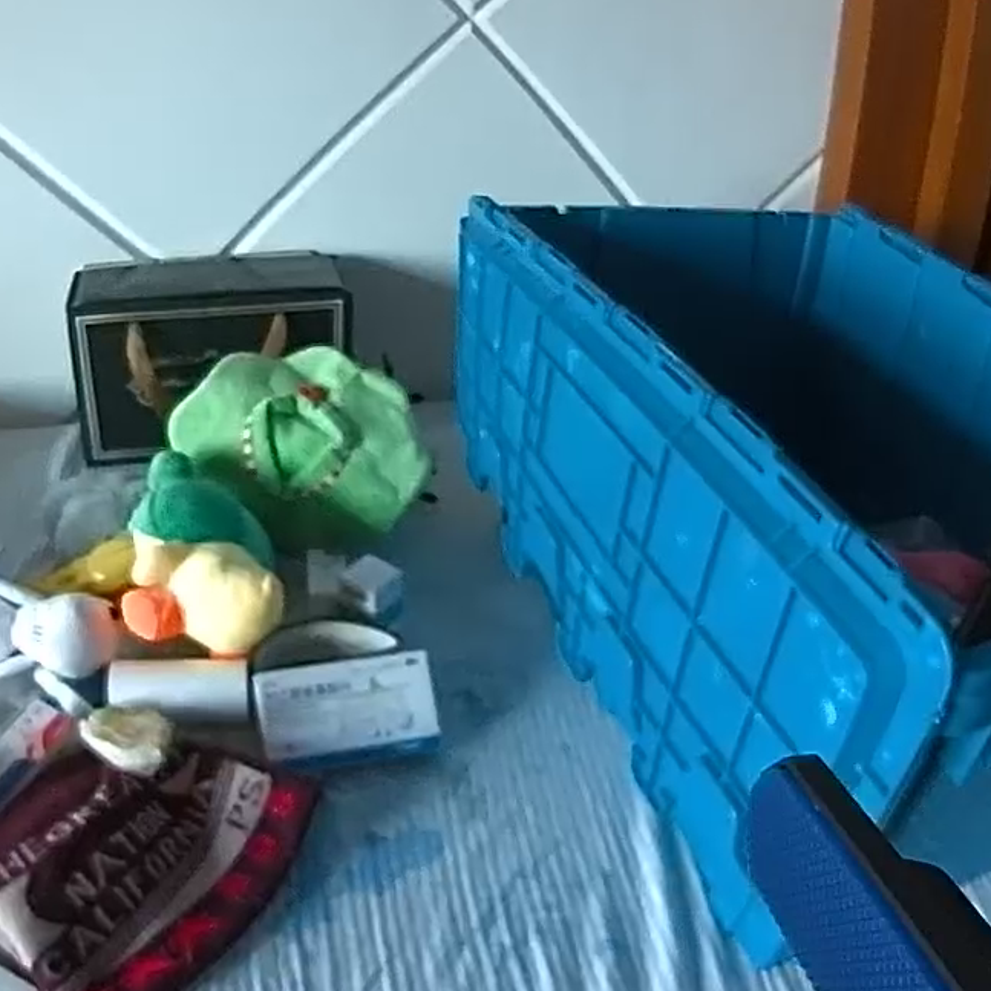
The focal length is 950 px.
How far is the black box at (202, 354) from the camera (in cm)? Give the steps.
True size ≈ 27.1 cm
Opposite edges: (73, 366), (351, 341)
Size in pixels = √((351 − 73)² + (366 − 341)²) = 279 px
Distance = focal length × true size ÷ size in pixels = 950 × 27.1 ÷ 279 = 92.3 cm
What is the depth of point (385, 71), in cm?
90.2
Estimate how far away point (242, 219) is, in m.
0.962
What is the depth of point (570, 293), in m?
0.575
